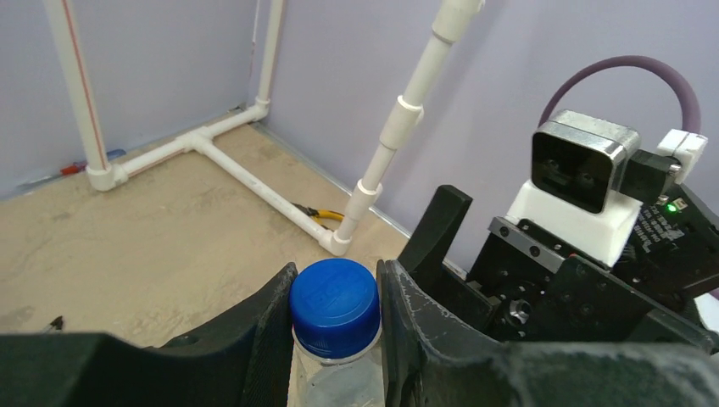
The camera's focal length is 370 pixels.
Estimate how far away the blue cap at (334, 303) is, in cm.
12.0
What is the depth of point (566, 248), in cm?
18.6
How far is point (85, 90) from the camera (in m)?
0.470
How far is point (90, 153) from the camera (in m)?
0.541
